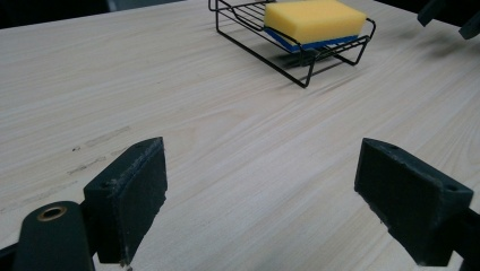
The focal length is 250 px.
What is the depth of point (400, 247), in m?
0.171
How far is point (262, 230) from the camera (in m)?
0.174
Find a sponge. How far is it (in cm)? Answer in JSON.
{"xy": [322, 23], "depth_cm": 28.5}
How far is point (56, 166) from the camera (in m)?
0.203
